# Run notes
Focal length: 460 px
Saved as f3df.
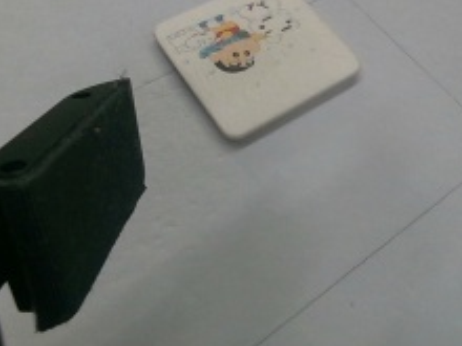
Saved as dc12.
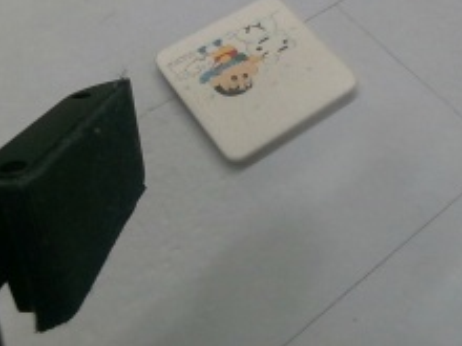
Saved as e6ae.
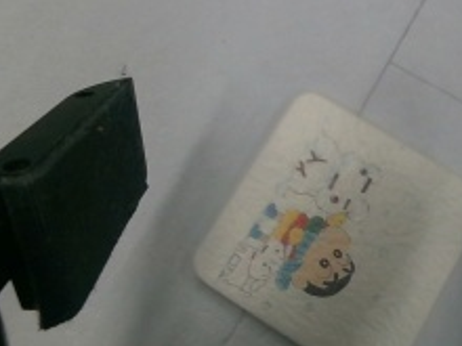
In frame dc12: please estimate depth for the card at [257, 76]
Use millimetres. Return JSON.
{"result_mm": 165}
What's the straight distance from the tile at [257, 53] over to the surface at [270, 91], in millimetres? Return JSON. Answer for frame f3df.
{"result_mm": 17}
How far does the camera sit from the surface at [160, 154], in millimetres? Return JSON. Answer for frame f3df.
{"result_mm": 151}
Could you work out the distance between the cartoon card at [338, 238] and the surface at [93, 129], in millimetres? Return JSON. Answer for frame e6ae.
{"result_mm": 64}
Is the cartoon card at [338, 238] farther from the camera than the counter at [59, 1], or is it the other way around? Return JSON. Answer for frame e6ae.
{"result": "counter"}
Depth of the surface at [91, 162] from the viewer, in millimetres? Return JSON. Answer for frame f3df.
{"result_mm": 83}
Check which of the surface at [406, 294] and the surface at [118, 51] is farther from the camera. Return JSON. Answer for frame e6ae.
{"result": "surface at [118, 51]"}
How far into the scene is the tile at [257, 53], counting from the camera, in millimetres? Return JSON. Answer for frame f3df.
{"result_mm": 161}
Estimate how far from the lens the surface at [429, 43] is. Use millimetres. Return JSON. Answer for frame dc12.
{"result_mm": 170}
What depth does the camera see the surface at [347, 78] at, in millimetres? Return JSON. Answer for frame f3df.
{"result_mm": 156}
